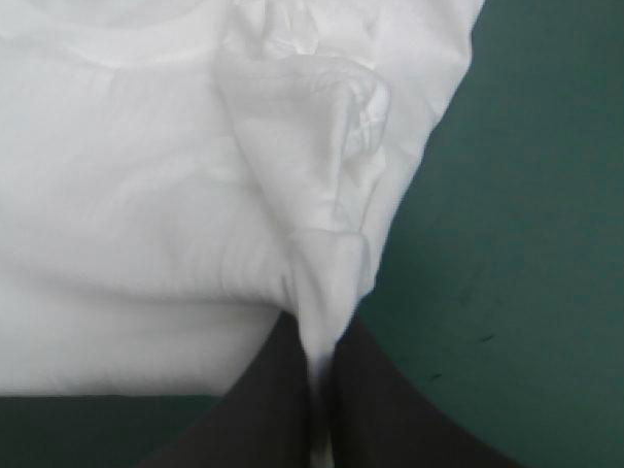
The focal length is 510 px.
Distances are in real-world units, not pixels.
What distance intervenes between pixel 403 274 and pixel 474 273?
0.120 ft

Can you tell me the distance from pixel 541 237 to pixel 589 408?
0.090 metres

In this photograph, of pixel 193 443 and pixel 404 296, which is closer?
pixel 193 443

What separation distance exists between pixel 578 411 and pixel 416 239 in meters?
0.118

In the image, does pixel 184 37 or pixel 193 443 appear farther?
pixel 184 37

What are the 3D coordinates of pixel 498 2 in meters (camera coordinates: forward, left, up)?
(0.259, -0.096, 0.119)

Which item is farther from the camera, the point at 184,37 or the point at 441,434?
the point at 184,37

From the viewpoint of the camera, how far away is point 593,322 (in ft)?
0.871

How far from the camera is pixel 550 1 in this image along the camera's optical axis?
10.09 inches

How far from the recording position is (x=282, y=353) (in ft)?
0.310

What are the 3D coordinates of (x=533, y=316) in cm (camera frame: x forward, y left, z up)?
(26.8, -11.4, -4.3)

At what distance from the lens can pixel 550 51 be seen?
10.16 inches

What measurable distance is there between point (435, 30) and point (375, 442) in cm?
23.7

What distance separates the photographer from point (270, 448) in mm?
69

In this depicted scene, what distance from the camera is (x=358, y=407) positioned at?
0.078 meters

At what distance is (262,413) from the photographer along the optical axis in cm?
7.6

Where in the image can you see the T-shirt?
(135,189)

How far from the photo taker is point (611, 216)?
261 millimetres
